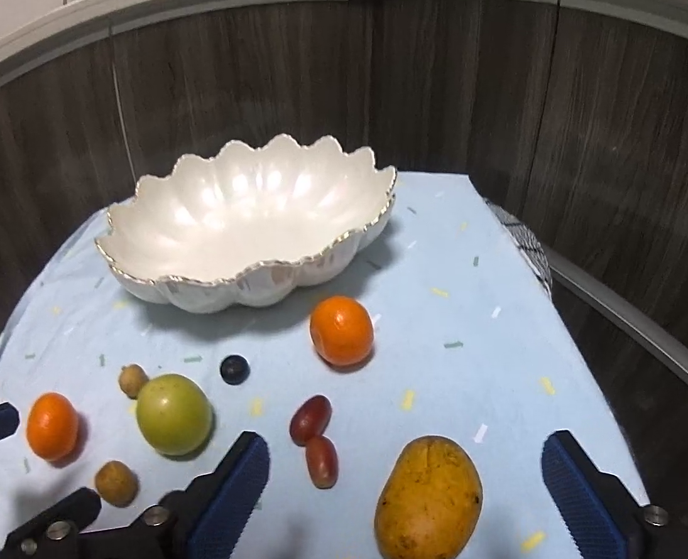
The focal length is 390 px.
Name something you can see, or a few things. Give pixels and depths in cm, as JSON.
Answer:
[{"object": "empty white scalloped bowl", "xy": [249, 222], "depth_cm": 41.9}, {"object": "dark berry", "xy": [234, 368], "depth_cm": 25.0}, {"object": "cloth-covered table", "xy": [462, 298], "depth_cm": 30.2}, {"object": "green apple", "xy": [173, 414], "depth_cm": 19.0}, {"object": "yellow mango", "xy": [429, 506], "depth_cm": 14.4}]

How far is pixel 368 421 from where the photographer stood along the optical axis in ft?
0.722

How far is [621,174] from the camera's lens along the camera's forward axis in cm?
31.8

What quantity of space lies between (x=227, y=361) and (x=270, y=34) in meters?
0.540

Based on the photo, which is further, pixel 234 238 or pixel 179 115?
pixel 179 115

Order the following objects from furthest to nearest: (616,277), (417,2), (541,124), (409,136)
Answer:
(409,136) → (417,2) → (541,124) → (616,277)

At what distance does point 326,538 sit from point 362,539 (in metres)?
0.018

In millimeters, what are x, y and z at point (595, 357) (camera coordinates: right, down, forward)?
(322, 95, 415)

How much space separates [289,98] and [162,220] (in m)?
0.350

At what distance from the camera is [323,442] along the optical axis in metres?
0.198

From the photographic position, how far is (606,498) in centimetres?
5.9

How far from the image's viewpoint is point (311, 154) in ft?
1.445

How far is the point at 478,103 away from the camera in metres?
0.466

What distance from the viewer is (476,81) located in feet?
1.488

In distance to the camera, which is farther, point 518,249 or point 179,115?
point 179,115

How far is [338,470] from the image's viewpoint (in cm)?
19.1

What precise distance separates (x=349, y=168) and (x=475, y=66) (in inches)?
9.28

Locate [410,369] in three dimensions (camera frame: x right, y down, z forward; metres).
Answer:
(0.044, 0.059, 0.248)
